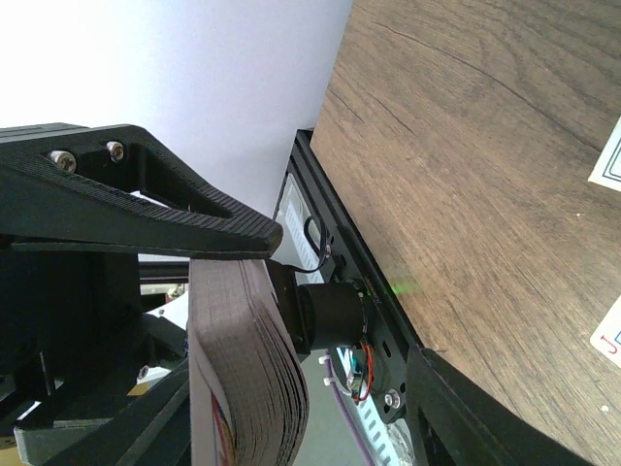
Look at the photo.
In gripper-forward terms, how far away is the card at (606,337) from the tips?
A: 0.071 m B: 0.047 m
A
How far must the arm move sideways so the gripper is aligned with the card at (606,337)?
A: left by 0.140 m B: right by 0.140 m
B
